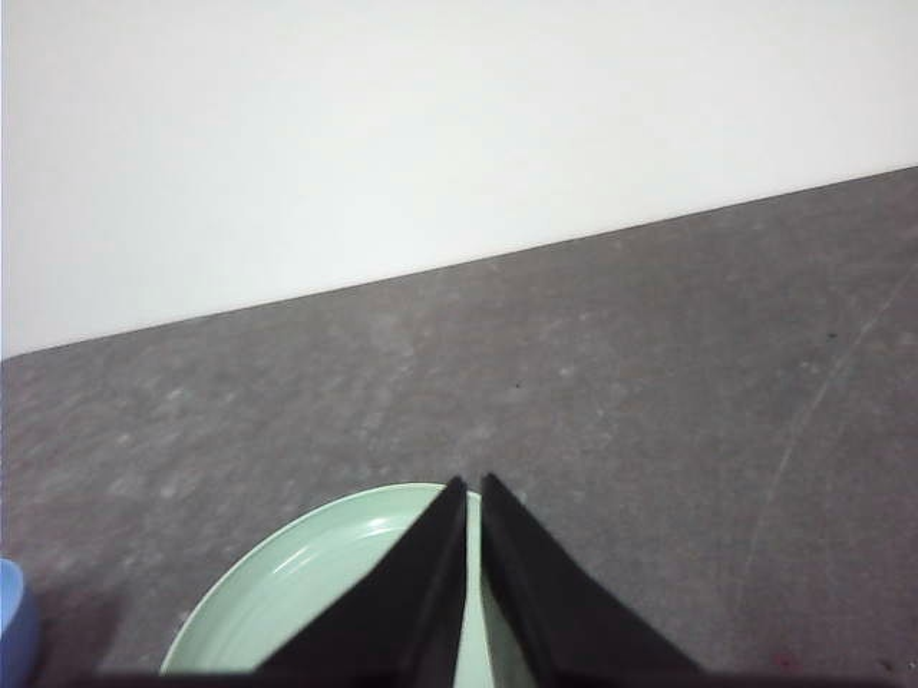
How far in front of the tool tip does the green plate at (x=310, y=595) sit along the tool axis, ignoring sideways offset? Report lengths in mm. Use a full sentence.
The forward offset of the green plate at (x=310, y=595) from the gripper's fingertips along the gripper's axis is 193 millimetres.

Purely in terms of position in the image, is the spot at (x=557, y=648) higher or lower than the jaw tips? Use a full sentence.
In the image, the spot at (x=557, y=648) appears lower than the jaw tips.

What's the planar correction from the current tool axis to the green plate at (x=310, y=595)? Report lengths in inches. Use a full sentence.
In the tool frame, pointing the fingers straight at the green plate at (x=310, y=595) calls for a shift of 3.7 inches left and 7.9 inches down.

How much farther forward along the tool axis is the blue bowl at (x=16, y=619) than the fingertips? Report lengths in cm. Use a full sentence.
The remaining forward travel before the fingers are even with the blue bowl at (x=16, y=619) is 16.7 centimetres.

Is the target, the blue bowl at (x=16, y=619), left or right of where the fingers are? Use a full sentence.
In this image, the blue bowl at (x=16, y=619) sits on the gripper's left.

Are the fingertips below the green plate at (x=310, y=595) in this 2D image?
No.

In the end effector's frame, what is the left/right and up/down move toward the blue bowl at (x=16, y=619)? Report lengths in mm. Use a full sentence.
To line the gripper up with the blue bowl at (x=16, y=619) in its own frame, it should move 247 millimetres left and 195 millimetres down.

